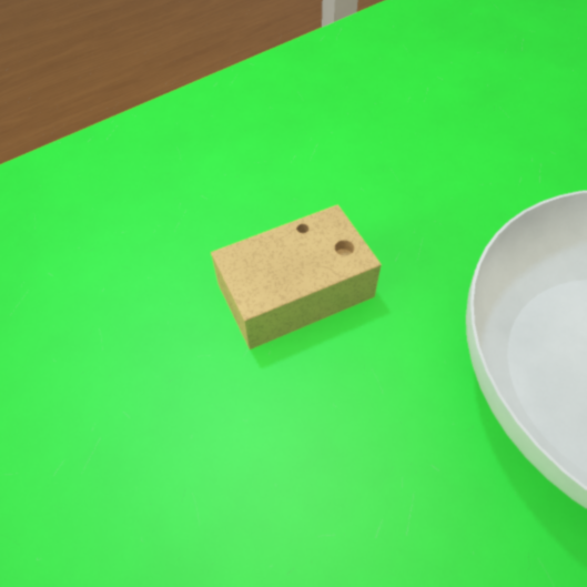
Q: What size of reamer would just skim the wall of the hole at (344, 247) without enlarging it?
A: 0.015 meters
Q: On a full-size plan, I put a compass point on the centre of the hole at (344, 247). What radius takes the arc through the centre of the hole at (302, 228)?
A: 0.037 meters
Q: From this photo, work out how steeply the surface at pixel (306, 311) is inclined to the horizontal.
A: 90°
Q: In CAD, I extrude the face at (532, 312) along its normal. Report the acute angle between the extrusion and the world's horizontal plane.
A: 90°
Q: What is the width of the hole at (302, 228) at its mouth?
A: 0.010 meters
